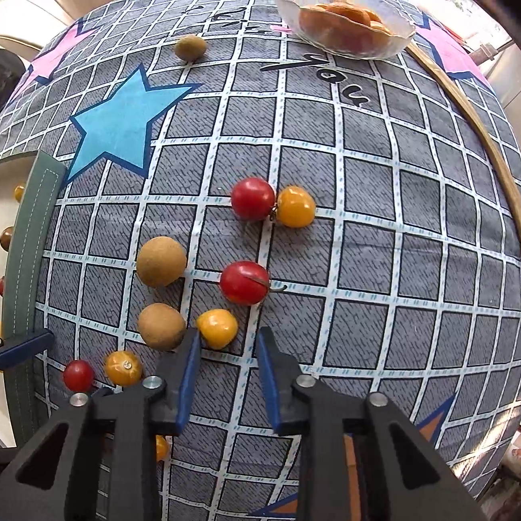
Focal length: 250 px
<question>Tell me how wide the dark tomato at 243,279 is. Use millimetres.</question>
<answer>23 millimetres.</answer>
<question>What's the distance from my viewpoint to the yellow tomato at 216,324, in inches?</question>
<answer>4.5 inches.</answer>
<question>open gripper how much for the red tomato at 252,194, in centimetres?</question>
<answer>2.1 centimetres.</answer>
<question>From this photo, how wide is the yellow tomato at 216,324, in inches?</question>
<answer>0.7 inches.</answer>
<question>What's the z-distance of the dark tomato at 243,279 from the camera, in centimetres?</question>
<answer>11.2 centimetres.</answer>
